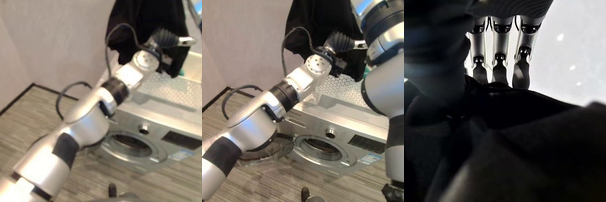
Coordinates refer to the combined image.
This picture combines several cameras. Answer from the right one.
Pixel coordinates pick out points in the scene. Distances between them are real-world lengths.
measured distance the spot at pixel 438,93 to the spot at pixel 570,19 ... 25.6 inches
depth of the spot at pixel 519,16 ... 4.4 inches
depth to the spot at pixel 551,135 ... 2.3 inches
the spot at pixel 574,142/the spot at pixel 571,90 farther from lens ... The spot at pixel 571,90
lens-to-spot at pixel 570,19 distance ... 22.0 inches
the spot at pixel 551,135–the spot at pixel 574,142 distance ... 0.4 inches
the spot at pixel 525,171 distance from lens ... 1.8 inches
